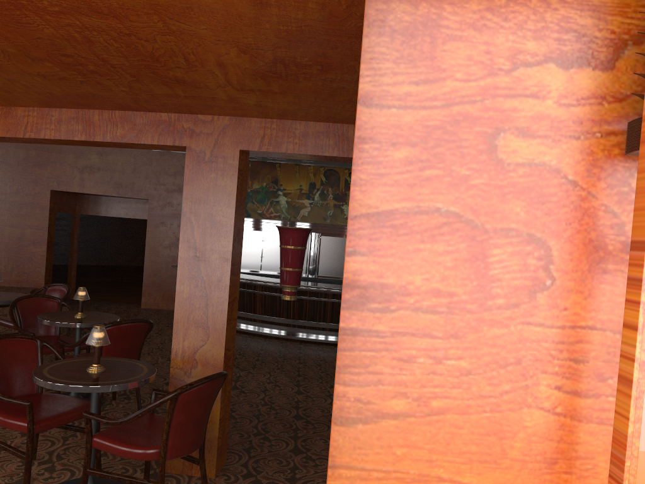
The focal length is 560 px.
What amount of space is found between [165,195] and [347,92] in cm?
1058

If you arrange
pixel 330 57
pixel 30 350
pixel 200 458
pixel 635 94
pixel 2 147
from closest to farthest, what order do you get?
pixel 635 94, pixel 330 57, pixel 200 458, pixel 30 350, pixel 2 147

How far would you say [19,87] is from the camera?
3.10 m

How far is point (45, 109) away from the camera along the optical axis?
363 centimetres

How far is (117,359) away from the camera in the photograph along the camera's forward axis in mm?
3381

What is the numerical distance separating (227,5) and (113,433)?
2.24 m

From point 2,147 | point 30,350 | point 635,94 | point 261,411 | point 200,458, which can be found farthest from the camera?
point 2,147

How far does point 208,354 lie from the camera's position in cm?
348

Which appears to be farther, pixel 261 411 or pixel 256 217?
pixel 256 217

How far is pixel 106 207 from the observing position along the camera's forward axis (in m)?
13.0

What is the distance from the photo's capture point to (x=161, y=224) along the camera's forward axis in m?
12.6

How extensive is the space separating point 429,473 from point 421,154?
538 millimetres

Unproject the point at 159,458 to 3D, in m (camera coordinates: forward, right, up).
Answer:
(2.76, -0.80, -1.03)

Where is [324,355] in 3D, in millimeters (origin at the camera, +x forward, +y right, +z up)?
(9190, 36, -1733)

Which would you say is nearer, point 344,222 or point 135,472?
point 135,472

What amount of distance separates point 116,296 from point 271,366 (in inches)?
309

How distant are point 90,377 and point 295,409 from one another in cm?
236

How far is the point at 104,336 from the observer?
308 cm

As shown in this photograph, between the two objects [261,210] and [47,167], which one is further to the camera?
[261,210]

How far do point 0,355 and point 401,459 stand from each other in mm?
3148

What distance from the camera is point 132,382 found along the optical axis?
9.63 ft

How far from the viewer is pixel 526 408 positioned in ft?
3.07

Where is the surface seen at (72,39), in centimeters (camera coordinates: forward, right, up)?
(217, -97, 82)
